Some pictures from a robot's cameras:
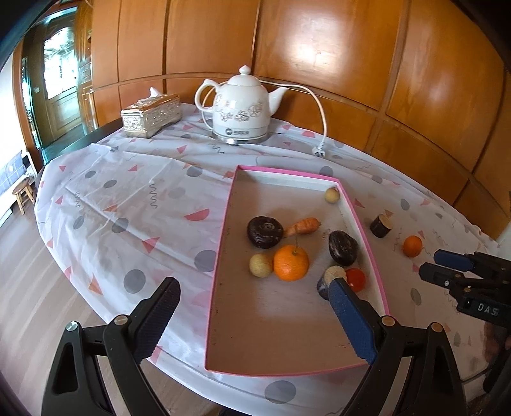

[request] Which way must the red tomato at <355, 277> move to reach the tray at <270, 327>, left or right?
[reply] left
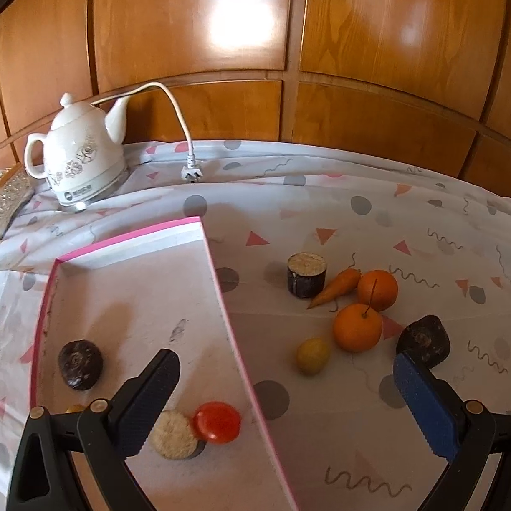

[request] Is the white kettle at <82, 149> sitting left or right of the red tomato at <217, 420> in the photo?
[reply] left
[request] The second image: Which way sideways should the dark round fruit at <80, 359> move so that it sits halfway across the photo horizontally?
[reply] right
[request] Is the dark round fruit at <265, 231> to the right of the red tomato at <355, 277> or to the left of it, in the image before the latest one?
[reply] left
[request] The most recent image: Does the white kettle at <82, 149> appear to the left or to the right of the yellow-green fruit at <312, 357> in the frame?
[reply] left
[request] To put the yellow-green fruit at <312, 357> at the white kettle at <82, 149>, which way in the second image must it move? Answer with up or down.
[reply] up
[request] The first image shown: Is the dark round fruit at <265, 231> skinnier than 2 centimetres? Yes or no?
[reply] No
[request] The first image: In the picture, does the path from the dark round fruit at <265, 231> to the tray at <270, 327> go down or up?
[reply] down
